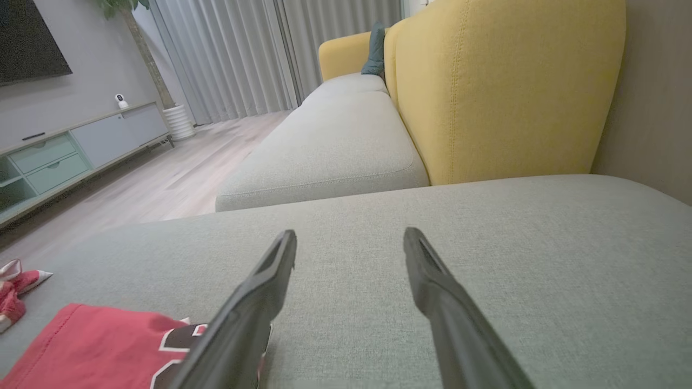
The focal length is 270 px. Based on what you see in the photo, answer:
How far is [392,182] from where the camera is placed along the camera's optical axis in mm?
631

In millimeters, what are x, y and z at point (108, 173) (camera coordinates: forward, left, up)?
(2503, 2295, 413)

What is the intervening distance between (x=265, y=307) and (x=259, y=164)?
2.383 feet

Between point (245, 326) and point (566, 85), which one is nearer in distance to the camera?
point (245, 326)

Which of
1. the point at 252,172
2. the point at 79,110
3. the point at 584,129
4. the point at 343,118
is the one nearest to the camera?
the point at 584,129

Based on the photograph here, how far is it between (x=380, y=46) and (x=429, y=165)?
6.281ft

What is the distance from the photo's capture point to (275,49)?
333.3 cm

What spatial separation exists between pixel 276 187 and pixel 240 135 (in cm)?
249.6

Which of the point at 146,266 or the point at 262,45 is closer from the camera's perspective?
the point at 146,266

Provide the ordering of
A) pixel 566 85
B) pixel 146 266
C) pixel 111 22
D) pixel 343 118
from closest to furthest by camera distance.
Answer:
pixel 146 266, pixel 566 85, pixel 343 118, pixel 111 22

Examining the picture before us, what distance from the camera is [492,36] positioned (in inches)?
16.46

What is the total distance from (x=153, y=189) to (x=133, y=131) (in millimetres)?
1025

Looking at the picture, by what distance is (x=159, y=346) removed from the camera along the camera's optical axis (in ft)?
0.629

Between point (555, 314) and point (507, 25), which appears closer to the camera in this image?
point (555, 314)

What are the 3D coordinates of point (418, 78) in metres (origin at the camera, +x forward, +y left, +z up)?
(0.696, -0.193, 0.365)

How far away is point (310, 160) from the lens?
2.320 ft

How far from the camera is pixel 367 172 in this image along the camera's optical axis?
63.8 cm

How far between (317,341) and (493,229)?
240 mm

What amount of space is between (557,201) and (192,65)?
14.505ft

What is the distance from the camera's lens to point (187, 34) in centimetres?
331.7

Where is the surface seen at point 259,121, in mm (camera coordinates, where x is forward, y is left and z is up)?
(3354, 1087, 1203)

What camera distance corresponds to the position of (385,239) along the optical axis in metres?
0.335

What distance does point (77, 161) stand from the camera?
1.939m
